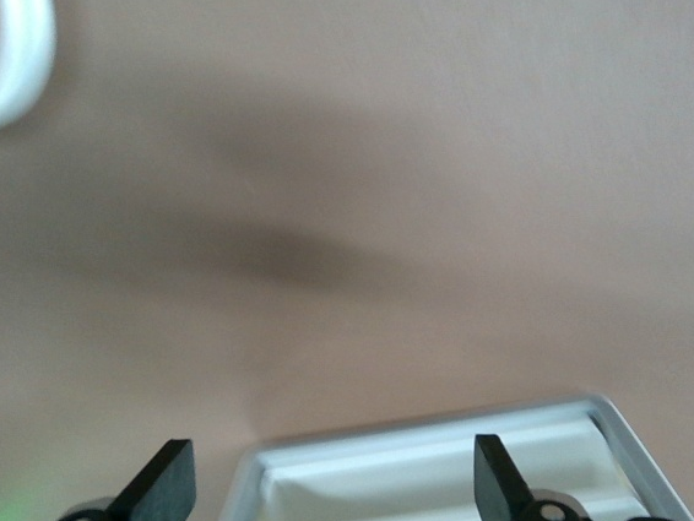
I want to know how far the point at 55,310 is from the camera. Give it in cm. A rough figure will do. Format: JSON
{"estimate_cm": 36}
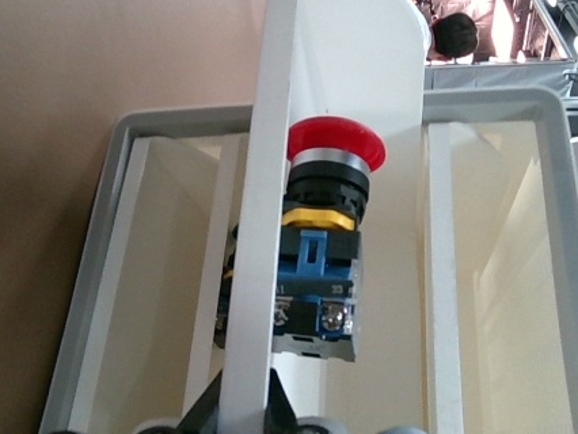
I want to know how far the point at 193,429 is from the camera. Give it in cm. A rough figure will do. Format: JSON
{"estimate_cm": 13}
